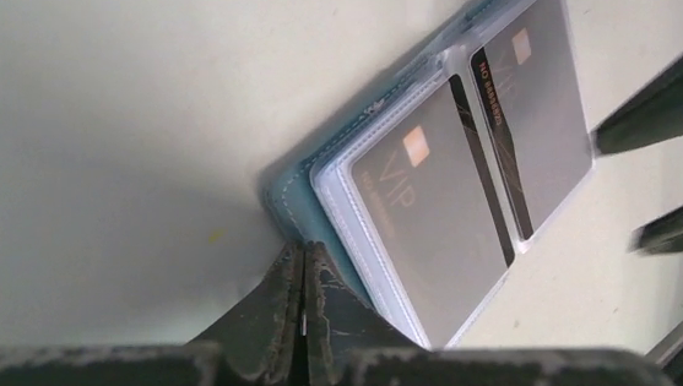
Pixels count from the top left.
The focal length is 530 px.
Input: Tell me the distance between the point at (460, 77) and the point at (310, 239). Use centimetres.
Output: 8 centimetres
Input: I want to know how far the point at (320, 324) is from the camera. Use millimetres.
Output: 87 millimetres
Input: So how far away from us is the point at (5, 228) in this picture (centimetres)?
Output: 10 centimetres
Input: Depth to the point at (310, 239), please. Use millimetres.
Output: 150 millimetres
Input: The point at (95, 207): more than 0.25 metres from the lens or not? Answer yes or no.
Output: no
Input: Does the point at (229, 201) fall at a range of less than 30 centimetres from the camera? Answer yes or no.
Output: yes
